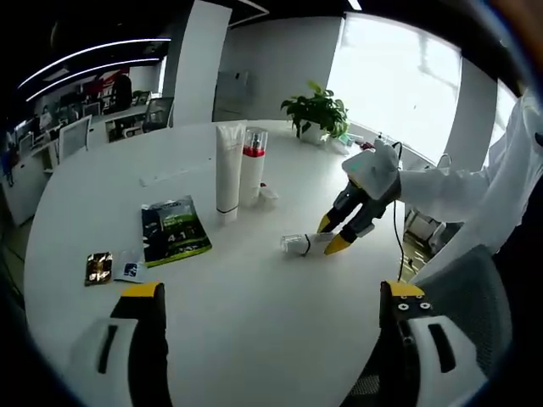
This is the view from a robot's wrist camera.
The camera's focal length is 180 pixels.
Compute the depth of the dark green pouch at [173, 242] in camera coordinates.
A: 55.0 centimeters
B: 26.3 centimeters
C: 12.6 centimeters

B: 26.3 centimeters

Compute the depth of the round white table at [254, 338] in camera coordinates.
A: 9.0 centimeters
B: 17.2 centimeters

B: 17.2 centimeters

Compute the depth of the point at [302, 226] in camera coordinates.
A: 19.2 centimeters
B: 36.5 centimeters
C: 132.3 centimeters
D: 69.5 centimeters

B: 36.5 centimeters

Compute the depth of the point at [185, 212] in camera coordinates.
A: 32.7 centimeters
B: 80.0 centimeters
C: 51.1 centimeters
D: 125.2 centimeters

A: 32.7 centimeters

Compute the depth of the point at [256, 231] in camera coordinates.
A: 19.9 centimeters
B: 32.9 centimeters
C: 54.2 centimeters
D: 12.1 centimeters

B: 32.9 centimeters

